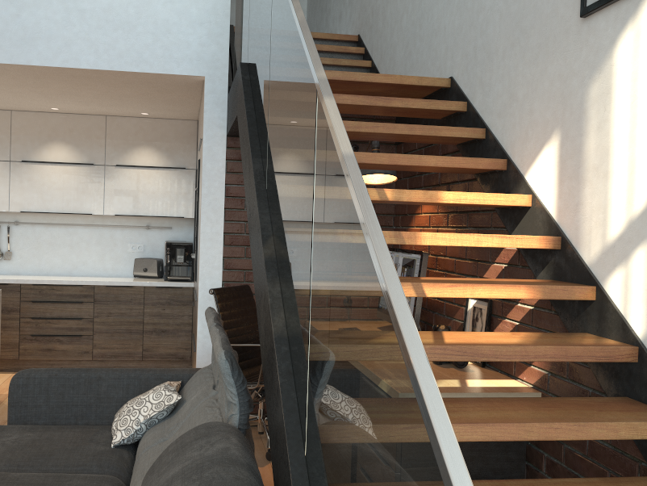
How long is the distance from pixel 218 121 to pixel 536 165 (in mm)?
2451

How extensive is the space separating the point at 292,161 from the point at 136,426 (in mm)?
1620

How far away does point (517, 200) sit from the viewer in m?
3.09

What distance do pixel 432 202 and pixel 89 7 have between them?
2942 millimetres

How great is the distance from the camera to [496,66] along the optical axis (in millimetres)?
3503

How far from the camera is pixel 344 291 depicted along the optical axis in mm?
1434

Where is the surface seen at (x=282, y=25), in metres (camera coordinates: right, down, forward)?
(-0.14, -0.75, 2.47)

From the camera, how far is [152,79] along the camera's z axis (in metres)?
4.97

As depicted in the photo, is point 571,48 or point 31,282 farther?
point 31,282

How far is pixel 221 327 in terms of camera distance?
2859 millimetres

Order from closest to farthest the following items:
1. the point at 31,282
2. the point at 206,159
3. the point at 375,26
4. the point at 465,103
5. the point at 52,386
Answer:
the point at 52,386, the point at 465,103, the point at 206,159, the point at 375,26, the point at 31,282

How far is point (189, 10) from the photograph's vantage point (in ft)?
15.7

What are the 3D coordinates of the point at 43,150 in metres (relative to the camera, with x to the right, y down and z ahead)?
(-2.62, -0.87, 6.59)

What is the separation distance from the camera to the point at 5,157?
6527 mm

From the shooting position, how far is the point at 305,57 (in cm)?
198

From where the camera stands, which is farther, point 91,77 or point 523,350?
point 91,77

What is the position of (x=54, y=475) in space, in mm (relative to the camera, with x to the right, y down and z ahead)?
(-1037, 897, 2712)

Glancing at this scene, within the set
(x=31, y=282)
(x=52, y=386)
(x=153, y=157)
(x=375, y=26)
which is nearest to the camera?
(x=52, y=386)

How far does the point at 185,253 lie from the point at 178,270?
0.18 m

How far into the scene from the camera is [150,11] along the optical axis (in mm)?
4742

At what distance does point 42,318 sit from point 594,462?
514cm

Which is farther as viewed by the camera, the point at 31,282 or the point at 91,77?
the point at 31,282

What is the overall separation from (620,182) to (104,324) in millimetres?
5096
